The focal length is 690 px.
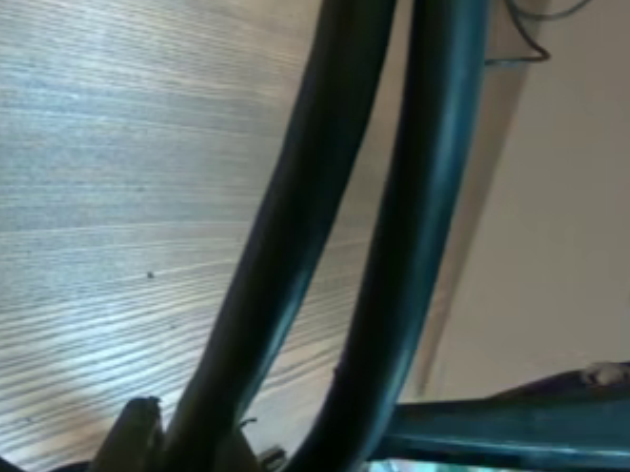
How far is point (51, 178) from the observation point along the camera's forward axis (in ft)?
1.114

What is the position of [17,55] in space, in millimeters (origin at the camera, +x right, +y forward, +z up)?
(-139, 297, 84)

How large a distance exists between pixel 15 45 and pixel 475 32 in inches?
11.58

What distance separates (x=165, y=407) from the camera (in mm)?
502

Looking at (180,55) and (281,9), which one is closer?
(180,55)

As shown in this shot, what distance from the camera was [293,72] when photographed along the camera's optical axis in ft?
1.616

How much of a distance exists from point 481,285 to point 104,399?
2.142 ft

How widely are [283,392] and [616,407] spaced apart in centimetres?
58.8

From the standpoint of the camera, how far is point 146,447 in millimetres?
76

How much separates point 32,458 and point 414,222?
415 mm

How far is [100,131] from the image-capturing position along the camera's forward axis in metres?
0.357

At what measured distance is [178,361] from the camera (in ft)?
1.631

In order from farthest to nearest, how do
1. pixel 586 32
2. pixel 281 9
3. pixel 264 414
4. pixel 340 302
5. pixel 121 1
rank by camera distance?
1. pixel 586 32
2. pixel 340 302
3. pixel 264 414
4. pixel 281 9
5. pixel 121 1

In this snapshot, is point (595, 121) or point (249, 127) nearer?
point (249, 127)

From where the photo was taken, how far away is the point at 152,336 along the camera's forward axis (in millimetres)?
460

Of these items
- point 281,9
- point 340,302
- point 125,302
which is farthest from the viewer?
point 340,302

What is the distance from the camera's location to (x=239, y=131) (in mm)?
463

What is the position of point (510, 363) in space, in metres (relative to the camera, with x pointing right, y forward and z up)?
(0.249, 0.973, -0.165)

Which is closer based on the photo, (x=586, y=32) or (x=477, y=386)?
(x=586, y=32)

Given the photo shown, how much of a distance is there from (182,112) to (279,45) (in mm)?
99

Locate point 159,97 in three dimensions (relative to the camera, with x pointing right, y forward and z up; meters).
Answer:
(-0.091, 0.386, 0.080)

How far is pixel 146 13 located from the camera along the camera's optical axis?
356 mm

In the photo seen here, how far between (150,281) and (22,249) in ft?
0.362
